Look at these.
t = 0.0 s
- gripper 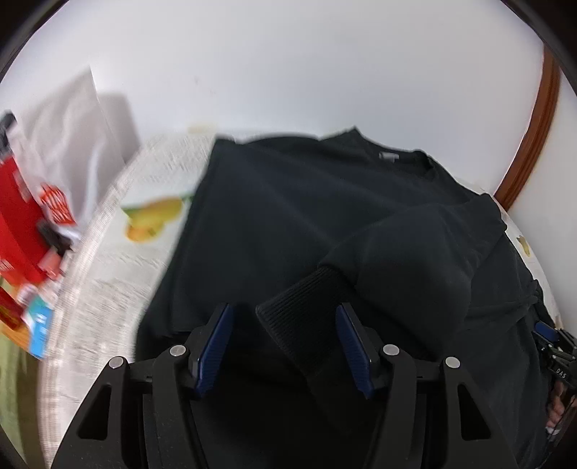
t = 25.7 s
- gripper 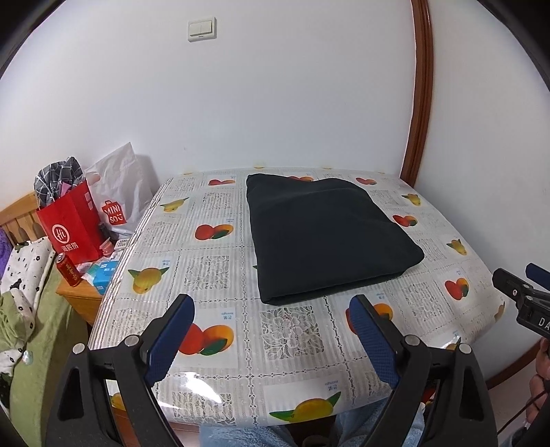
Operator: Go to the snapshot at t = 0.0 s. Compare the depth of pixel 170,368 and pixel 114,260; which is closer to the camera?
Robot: pixel 170,368
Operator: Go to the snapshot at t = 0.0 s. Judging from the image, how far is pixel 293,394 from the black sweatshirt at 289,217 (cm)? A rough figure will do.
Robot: 12
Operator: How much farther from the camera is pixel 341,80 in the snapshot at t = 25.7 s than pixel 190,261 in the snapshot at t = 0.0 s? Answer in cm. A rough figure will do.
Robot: 39
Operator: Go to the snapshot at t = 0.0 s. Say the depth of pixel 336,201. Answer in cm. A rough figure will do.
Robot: 20
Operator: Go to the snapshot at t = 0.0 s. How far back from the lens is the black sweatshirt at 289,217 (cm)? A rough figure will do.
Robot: 17
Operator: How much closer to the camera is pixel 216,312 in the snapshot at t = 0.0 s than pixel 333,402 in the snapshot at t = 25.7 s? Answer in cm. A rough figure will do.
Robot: 10
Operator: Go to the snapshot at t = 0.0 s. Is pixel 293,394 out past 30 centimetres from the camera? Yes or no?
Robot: No
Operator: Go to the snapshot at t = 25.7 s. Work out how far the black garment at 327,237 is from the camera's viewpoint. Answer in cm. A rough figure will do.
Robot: 34
